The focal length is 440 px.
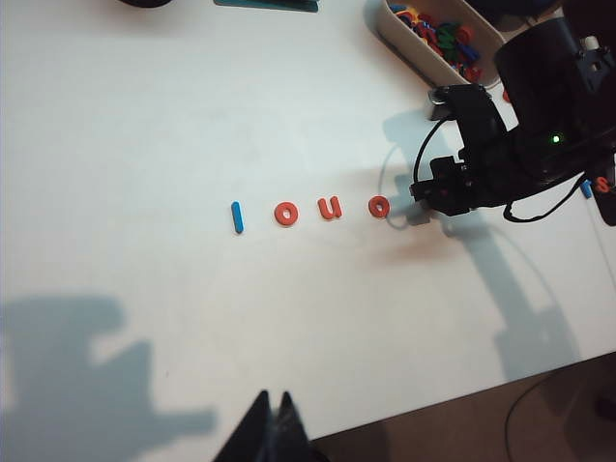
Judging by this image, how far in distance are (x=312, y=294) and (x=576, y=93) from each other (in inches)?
11.07

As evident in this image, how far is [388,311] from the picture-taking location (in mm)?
466

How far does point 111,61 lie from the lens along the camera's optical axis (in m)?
0.45

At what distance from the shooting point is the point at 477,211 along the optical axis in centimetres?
54.3

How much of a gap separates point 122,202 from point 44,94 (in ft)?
0.42

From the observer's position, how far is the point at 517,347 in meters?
0.50

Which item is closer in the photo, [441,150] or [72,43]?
[72,43]

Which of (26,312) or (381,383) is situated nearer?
(26,312)

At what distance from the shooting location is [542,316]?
52.8cm

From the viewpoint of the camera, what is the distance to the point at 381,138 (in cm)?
53.0

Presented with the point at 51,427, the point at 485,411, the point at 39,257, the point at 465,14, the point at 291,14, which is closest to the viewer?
the point at 51,427

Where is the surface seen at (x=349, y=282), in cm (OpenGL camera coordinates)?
(4.4, -5.5, -46.2)

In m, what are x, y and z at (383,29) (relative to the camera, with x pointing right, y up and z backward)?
(0.096, 0.258, -0.562)

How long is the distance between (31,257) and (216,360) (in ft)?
0.59

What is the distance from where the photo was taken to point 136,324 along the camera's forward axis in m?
0.39

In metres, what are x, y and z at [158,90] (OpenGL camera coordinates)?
(-0.154, 0.145, -0.457)

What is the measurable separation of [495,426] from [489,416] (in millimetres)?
35

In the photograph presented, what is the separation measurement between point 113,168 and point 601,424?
171.4 cm

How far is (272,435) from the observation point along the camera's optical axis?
3.47 inches

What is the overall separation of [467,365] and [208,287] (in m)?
0.29

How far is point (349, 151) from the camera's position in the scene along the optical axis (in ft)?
1.67

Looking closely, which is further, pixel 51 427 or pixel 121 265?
pixel 121 265

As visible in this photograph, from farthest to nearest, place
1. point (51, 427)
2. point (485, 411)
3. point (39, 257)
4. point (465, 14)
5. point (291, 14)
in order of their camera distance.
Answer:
point (485, 411) → point (465, 14) → point (291, 14) → point (39, 257) → point (51, 427)
